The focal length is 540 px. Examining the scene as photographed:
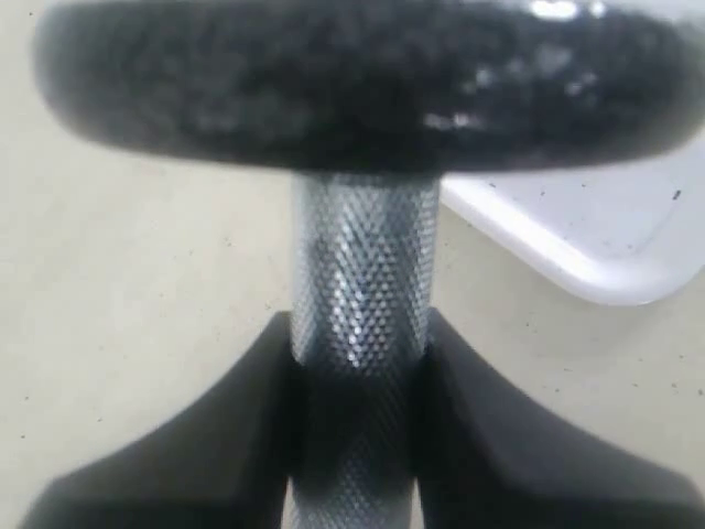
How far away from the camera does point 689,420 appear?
0.193 metres

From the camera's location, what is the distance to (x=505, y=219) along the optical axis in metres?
0.238

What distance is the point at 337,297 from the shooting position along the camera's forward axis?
9.2 cm

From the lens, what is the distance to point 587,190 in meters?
0.234

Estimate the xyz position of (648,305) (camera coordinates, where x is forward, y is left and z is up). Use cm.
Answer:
(21.0, -11.5, -2.5)

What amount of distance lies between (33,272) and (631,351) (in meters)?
0.300

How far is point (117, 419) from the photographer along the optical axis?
256 millimetres

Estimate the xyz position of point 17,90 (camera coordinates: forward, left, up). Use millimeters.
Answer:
(371, 226, 101)

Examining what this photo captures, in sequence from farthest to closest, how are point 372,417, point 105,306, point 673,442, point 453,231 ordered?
point 105,306 > point 453,231 > point 673,442 > point 372,417

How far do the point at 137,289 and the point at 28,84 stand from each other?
0.192 metres

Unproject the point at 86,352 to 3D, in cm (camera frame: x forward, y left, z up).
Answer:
(27.5, 13.2, -5.6)

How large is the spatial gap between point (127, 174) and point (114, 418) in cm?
13.5

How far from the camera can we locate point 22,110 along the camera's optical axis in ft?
1.187

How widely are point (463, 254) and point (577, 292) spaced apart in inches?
1.90

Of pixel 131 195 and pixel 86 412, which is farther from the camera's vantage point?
pixel 131 195

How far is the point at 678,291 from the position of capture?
210mm

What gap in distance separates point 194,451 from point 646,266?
0.203 meters

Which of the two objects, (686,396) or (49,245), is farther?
(49,245)

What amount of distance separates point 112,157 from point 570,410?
10.83 inches

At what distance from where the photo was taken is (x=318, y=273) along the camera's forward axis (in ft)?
0.305

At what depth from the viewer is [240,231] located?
27.6 cm

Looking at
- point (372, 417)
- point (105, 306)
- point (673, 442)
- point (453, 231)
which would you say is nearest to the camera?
point (372, 417)
